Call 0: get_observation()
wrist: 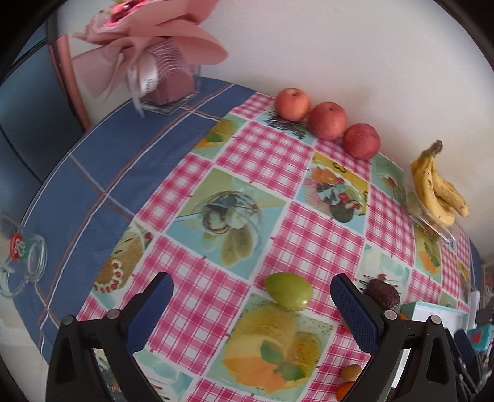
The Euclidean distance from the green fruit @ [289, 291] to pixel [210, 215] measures 12.8 centimeters.
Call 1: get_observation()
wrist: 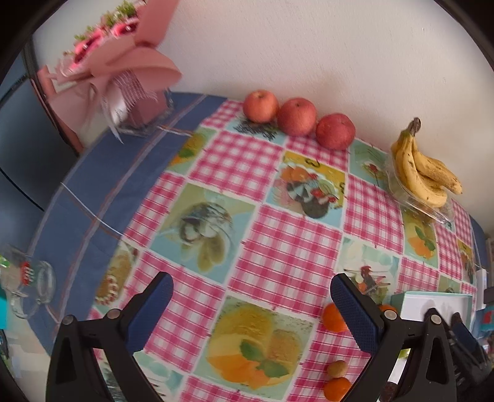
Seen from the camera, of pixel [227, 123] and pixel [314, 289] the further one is pixel [227, 123].
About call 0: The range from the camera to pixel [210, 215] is 22.9 centimeters.
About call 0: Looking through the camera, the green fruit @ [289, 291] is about 17.0 centimeters away.
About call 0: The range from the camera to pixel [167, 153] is 26.4 centimeters.
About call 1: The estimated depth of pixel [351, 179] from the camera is 29.2 centimeters.
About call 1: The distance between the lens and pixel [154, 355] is 16.7 centimeters.
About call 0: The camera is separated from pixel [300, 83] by 32.3 centimeters.
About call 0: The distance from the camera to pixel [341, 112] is 27.5 centimeters.
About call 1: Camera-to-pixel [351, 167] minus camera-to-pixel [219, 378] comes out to 14.8 centimeters.
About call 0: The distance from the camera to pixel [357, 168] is 30.5 centimeters.
